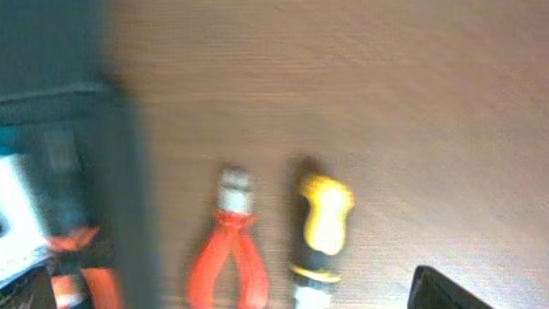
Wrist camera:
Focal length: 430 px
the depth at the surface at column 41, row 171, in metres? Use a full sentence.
From where the picture was taken, the surface at column 41, row 171 is about 0.300 m away.
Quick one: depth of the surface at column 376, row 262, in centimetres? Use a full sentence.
Along the camera's viewing axis, the surface at column 376, row 262 is 31.8 cm out.
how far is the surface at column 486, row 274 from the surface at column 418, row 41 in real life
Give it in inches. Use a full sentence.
The distance from the surface at column 418, row 41 to the surface at column 486, row 274 is 6.8 in.
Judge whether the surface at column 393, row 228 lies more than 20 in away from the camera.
No
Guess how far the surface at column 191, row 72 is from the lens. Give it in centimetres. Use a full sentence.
Seen from the camera, the surface at column 191, row 72 lies at a depth of 30.9 cm.
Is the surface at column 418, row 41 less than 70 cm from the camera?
Yes
